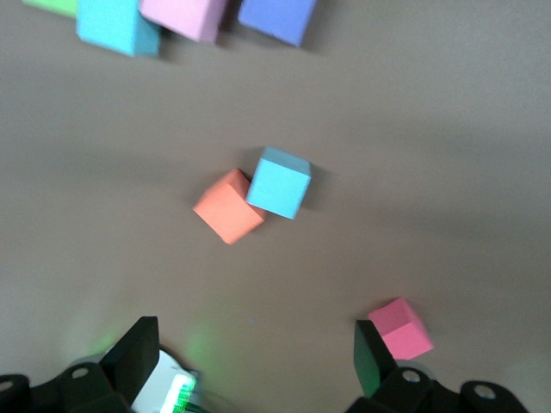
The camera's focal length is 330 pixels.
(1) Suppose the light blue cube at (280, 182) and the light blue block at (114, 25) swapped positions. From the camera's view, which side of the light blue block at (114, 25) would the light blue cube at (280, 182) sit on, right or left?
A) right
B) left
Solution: B
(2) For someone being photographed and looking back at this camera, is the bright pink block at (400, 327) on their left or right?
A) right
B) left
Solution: B
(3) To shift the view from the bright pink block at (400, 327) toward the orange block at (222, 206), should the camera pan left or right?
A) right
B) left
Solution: B
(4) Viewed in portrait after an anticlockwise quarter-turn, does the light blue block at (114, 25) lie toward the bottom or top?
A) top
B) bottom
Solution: B
